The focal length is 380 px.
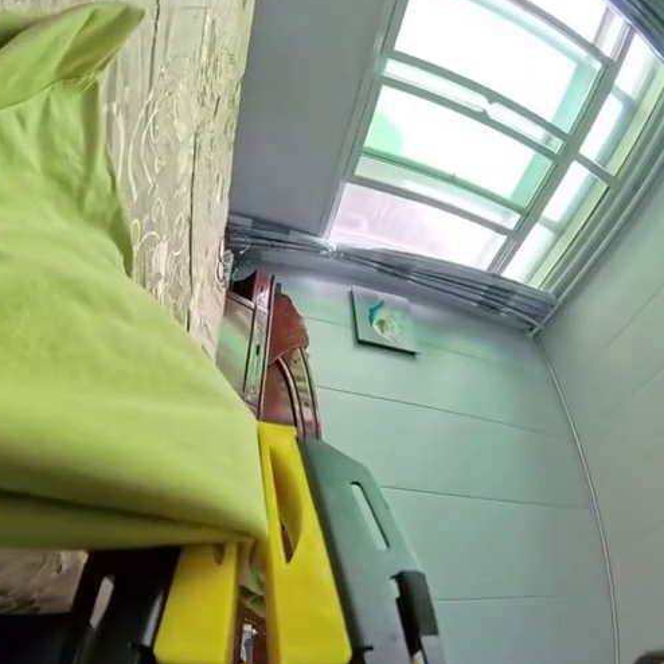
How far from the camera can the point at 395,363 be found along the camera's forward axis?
2.30 m

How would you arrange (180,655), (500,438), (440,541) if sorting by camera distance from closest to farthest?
(180,655) < (440,541) < (500,438)

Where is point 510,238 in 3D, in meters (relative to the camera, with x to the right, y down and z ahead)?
(1.278, -0.712, 2.656)

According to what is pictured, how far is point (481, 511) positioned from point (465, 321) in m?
1.50

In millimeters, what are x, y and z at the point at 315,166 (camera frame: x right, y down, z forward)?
(-65, -972, 2187)

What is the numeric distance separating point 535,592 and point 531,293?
2.11 metres

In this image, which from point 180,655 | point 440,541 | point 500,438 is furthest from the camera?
point 500,438

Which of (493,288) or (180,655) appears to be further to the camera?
(493,288)

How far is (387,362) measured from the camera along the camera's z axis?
7.482 feet

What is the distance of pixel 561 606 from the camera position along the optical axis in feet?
4.35

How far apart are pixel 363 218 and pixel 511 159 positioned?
106.2cm

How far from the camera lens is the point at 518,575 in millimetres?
1496

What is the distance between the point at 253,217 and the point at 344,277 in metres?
0.75

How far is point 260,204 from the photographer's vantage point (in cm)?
232.1

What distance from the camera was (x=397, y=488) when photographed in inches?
66.23

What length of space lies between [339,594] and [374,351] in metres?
2.27

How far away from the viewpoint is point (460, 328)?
9.130 feet

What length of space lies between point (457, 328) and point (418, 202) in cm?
91.7

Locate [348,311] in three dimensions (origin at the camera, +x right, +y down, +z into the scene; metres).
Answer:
(0.109, -0.138, 2.519)

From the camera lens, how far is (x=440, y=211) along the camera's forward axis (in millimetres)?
2535

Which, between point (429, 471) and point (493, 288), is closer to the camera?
point (429, 471)

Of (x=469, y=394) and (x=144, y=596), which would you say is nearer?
(x=144, y=596)

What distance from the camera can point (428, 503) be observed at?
1670 millimetres
